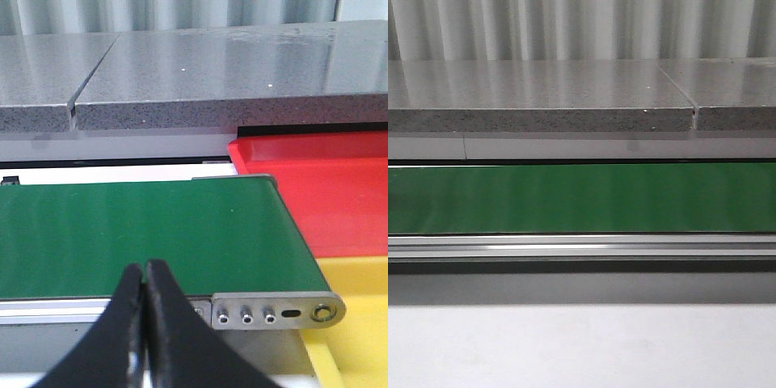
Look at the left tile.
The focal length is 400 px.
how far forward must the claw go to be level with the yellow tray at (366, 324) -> 15.4 cm.
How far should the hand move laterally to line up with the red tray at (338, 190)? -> Right 23.1 cm.
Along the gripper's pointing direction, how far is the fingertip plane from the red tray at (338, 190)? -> 35.2 cm.
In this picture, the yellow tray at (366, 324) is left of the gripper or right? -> Right.
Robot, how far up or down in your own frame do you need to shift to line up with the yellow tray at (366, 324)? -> Down 13.8 cm.
